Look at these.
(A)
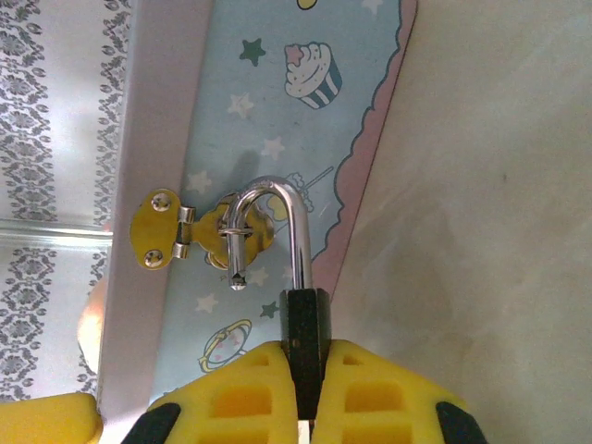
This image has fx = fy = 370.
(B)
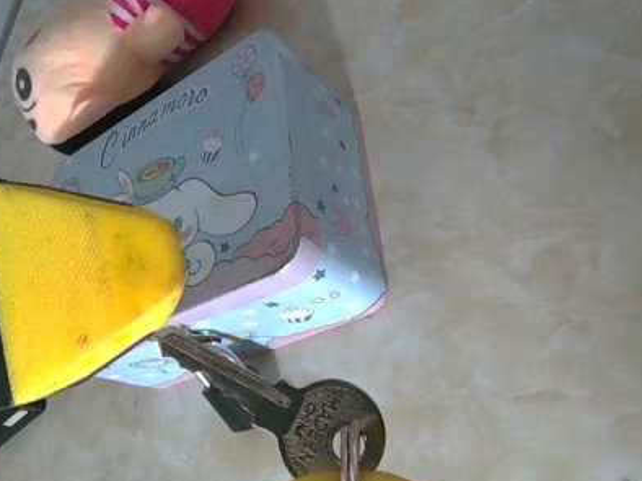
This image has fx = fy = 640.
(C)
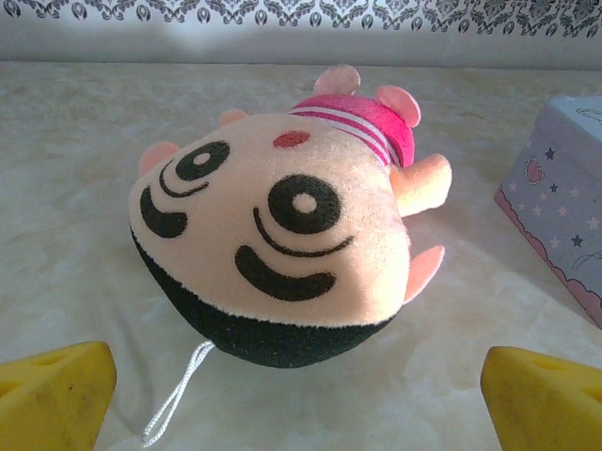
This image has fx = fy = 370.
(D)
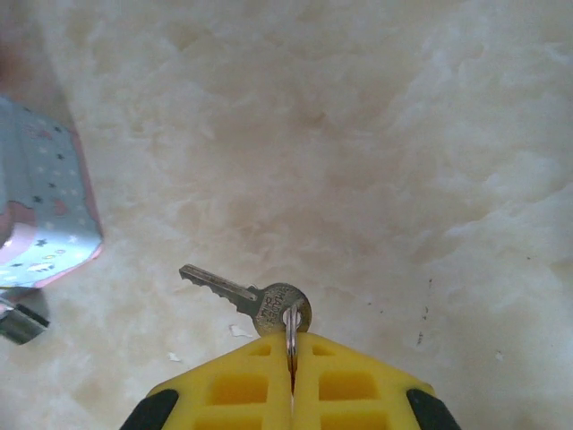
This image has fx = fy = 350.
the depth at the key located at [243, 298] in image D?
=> approximately 10.3 cm
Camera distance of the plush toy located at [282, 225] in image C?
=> approximately 11.6 cm
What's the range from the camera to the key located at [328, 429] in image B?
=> approximately 9.2 cm
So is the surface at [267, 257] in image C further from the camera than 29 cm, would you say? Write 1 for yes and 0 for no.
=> 0
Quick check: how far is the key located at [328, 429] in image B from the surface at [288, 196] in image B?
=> approximately 17.5 cm
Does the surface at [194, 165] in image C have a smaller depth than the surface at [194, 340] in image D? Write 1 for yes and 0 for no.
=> 1
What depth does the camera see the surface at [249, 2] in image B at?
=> approximately 45.4 cm
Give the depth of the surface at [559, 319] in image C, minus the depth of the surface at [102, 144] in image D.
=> -10.3 cm
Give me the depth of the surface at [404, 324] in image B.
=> approximately 29.5 cm
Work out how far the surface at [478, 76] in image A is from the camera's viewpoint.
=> approximately 8.7 cm
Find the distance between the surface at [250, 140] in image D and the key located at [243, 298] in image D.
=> approximately 17.6 cm
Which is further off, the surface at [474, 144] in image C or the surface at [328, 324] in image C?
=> the surface at [474, 144] in image C
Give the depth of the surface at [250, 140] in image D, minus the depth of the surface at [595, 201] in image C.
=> 6.4 cm
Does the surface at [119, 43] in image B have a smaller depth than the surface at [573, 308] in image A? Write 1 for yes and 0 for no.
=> 0
